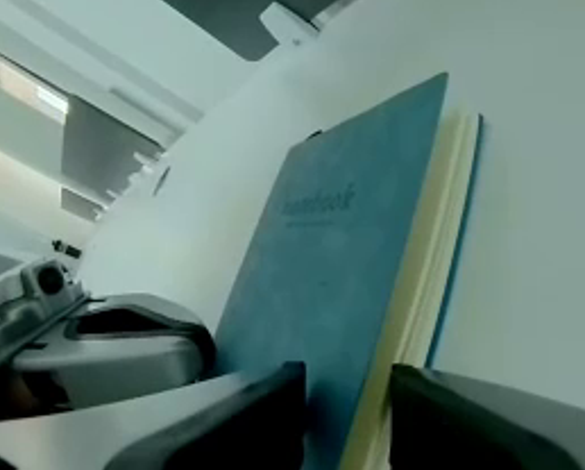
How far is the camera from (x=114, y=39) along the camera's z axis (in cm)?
60.4

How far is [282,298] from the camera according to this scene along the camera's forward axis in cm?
15.7

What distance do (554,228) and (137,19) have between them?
0.696 metres

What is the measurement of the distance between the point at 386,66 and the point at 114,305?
0.243m

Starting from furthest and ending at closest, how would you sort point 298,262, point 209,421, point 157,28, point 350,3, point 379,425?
point 157,28, point 350,3, point 298,262, point 379,425, point 209,421

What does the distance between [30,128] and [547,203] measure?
6.781ft

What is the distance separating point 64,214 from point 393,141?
2757 mm

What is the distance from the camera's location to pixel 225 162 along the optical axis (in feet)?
1.305

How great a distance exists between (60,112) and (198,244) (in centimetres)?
136.6

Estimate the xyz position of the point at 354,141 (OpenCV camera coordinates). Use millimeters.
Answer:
(28, -42, 149)

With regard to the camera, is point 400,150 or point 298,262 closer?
point 400,150

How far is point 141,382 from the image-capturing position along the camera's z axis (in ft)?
0.534

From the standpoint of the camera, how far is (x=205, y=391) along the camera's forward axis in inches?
3.47

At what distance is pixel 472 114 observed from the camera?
134mm

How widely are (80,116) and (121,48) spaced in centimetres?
20.8

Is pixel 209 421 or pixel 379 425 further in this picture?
pixel 379 425

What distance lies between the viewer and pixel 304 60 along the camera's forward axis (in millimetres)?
337

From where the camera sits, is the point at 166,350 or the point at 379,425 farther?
the point at 166,350

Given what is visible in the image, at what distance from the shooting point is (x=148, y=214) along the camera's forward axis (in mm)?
641

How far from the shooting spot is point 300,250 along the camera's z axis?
158mm

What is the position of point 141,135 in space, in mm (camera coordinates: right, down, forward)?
(-347, -219, 744)

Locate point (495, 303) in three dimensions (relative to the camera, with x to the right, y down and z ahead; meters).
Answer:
(0.070, 0.025, 0.106)

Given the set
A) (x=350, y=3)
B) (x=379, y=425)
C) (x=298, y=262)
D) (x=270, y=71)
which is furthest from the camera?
(x=270, y=71)
